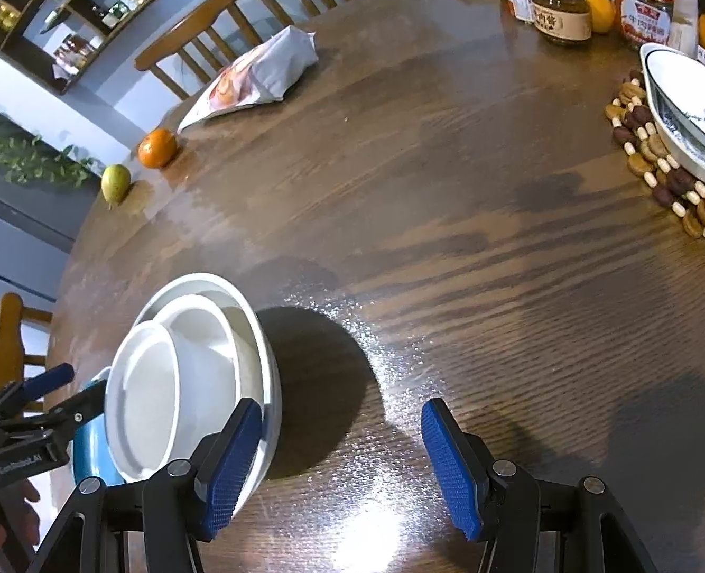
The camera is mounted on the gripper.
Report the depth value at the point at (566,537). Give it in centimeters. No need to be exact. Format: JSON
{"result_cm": 5}
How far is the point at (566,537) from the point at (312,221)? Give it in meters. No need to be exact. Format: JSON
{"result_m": 0.22}
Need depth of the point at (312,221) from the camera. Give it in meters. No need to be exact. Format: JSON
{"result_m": 0.22}
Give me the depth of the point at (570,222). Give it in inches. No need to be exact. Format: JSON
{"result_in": 6}
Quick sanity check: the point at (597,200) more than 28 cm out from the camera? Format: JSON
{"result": false}
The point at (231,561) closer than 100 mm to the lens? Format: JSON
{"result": false}
